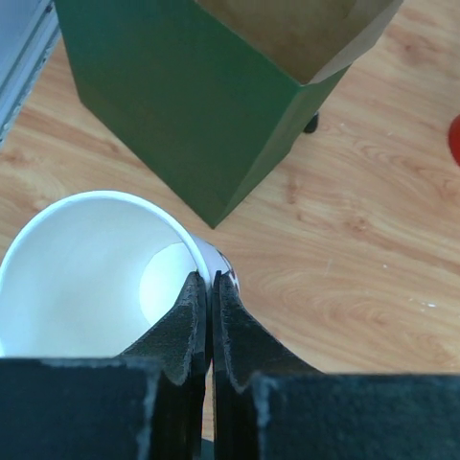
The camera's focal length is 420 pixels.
end effector approach offset of the green bag at 208,76 = 15.3 centimeters.
left or right from the fingertips to the lidless white cup at 101,259 = Left.
lateral move to align with the green bag at 208,76 = 0.3 centimeters left.
the lidless white cup at 101,259 forward offset from the jaw tips along the approach axis = 2.5 centimeters.
